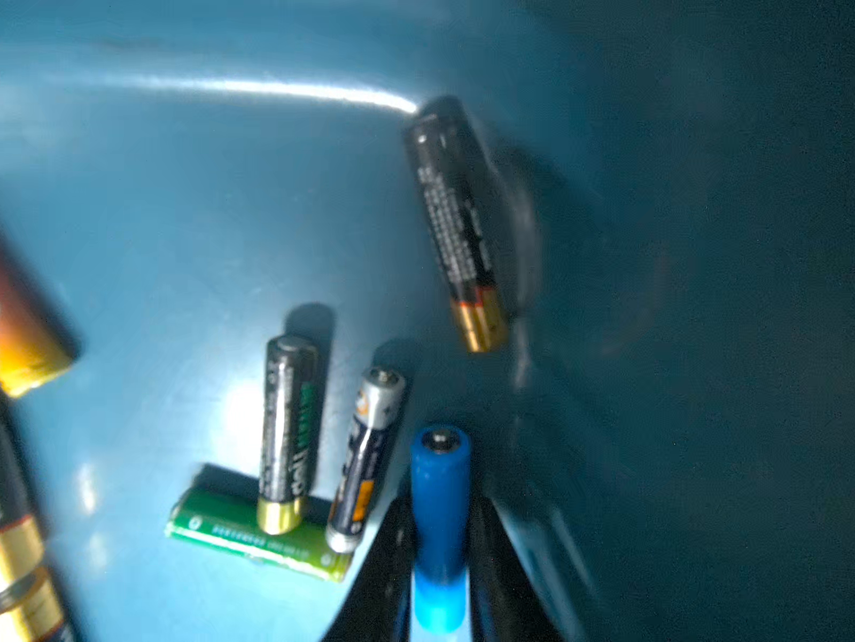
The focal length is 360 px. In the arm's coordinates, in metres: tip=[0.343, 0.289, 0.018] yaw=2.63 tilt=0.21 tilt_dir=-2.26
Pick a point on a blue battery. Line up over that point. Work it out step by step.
Blue battery: pixel (440, 477)
Going straight down, the gripper lands at: (426, 521)
Error right in the picture ~ 0.002 m
Error up in the picture ~ 0.023 m
Picture right, in the arm's axes = (cos(yaw), sin(yaw)) = (cos(2.63), sin(2.63)) = (-0.872, 0.490)
Picture up, in the arm's axes = (-sin(yaw), cos(yaw)) = (-0.490, -0.872)
Move = error right * picture right + error up * picture up = 0.002 * (-0.872, 0.490) + 0.023 * (-0.490, -0.872) = (-0.013, -0.019) m
Target = tip + move = (0.343, 0.289) + (-0.013, -0.019) = (0.330, 0.270) m
Length of the move = sqrt((-0.013)**2 + (-0.019)**2) = 0.023 m
Already lined up (within 0.02 m)? 0.023 >= 0.02, so no
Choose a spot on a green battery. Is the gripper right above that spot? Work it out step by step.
Green battery: pixel (257, 533)
Going straight down, the gripper lands at: (426, 521)
Error right in the picture ~ -0.041 m
Error up in the picture ~ 0.005 m (measured parallel to the ground, though from here the point appears below the landing spot)
Picture right, in the arm's axes = (cos(yaw), sin(yaw)) = (cos(2.63), sin(2.63)) = (-0.872, 0.490)
Picture up, in the arm's axes = (-sin(yaw), cos(yaw)) = (-0.490, -0.872)
Move = error right * picture right + error up * picture up = -0.041 * (-0.872, 0.490) + 0.005 * (-0.490, -0.872) = (0.033, -0.024) m
Target = tip + move = (0.343, 0.289) + (0.033, -0.024) = (0.376, 0.265) m
Length of the move = sqrt(0.033**2 + (-0.024)**2) = 0.041 m
Lined up (within 0.02 m)? 0.041 >= 0.02, so no
